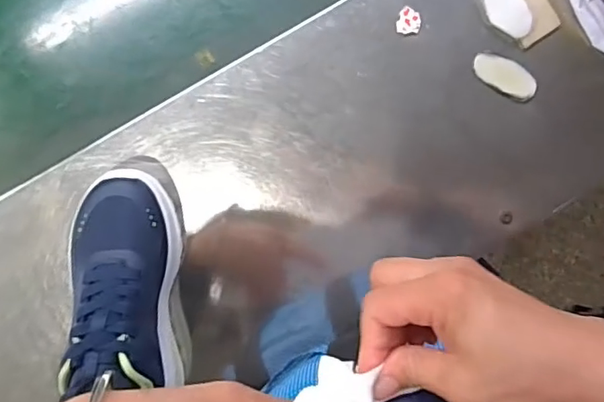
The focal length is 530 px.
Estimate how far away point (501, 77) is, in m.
0.49
